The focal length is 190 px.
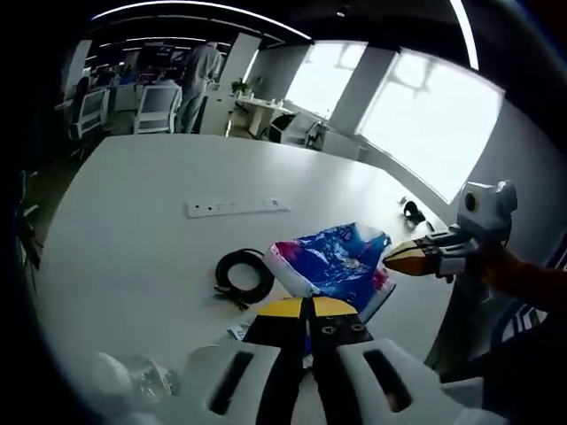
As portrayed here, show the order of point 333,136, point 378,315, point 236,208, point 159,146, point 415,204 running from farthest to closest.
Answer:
point 333,136 → point 415,204 → point 159,146 → point 236,208 → point 378,315

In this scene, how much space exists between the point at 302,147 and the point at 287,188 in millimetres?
2138

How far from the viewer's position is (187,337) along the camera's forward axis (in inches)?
7.60

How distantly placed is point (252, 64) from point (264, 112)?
2842 mm

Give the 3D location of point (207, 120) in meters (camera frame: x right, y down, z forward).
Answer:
(-1.471, -1.516, 2.387)

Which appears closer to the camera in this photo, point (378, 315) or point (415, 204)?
point (378, 315)

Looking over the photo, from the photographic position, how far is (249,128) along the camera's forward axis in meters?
3.850

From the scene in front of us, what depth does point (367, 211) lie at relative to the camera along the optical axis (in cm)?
78.3

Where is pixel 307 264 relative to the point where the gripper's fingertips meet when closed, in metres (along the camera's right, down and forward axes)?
(0.008, -0.011, 0.031)

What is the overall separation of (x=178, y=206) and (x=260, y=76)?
6.018 meters

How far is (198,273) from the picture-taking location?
0.941 feet

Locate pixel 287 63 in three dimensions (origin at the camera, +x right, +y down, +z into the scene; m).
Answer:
(-0.375, -4.039, 3.672)

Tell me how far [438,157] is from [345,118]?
62.77 inches

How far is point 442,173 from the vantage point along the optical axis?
1734 mm

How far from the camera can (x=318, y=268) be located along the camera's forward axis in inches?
6.21

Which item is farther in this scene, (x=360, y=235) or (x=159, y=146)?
(x=159, y=146)

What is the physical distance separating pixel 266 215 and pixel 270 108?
3.126m

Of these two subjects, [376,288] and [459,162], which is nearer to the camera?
[376,288]

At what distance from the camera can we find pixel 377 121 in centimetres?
232.9

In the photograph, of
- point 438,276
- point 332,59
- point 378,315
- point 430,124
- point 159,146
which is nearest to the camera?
point 438,276

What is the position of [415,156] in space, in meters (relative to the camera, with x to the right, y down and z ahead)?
(1.447, -0.786, 1.995)

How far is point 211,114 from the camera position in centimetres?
234.9

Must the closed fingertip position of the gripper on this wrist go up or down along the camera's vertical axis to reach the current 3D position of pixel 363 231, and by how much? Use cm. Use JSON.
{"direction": "up", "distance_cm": 3.5}

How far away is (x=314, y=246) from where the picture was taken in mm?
173

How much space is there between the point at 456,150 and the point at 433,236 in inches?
89.41

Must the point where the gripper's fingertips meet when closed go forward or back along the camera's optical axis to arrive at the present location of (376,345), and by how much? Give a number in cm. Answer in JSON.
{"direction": "back", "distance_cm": 7.0}

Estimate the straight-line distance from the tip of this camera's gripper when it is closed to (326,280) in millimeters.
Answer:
37
